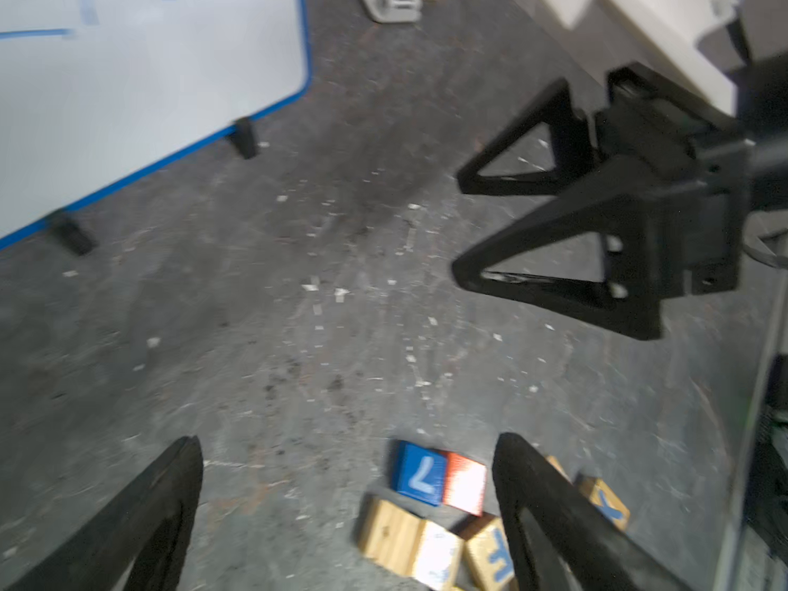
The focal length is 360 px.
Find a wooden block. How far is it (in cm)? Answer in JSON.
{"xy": [389, 534], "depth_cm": 21.6}
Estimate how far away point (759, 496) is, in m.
0.314
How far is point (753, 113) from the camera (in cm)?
12.6
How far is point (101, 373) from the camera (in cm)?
21.7
